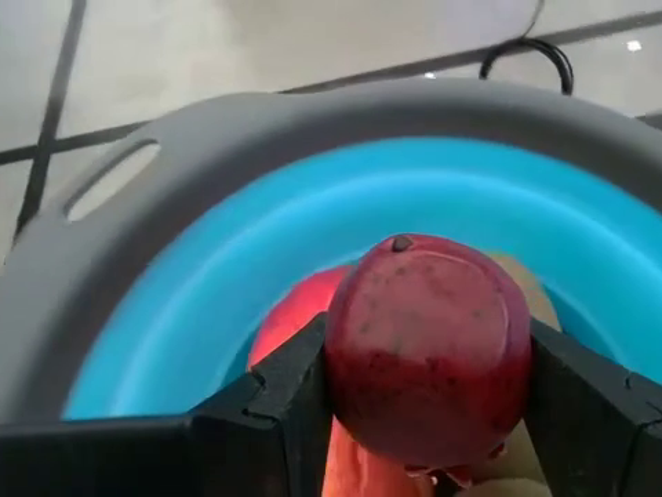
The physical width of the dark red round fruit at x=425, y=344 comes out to 0.039m.
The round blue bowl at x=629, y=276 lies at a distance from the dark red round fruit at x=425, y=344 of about 0.083m.
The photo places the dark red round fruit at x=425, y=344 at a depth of 0.080m.
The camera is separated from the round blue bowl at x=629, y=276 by 0.131m.
